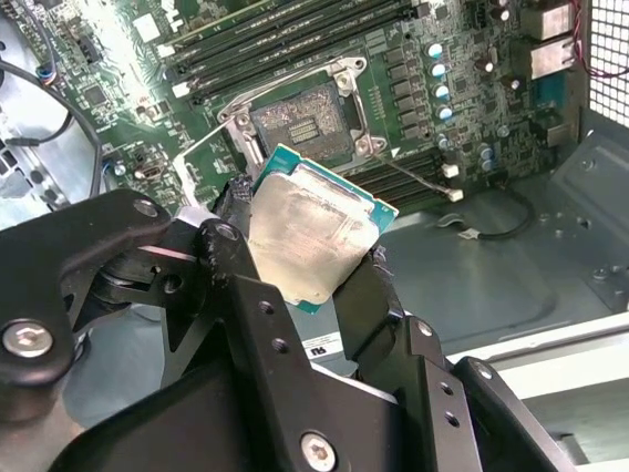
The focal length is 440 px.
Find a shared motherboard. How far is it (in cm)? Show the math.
Position in the image: (445, 89)
Edge pixels: (80, 106), (564, 106)
Size in the image = 564 − 80 = 484 px
True size ≈ 31.7 cm
Depth = focal length × true size / size in the image = 440 × 31.7 / 484 = 28.8 cm
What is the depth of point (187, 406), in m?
0.067
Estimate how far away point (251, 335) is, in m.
0.078
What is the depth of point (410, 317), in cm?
12.2
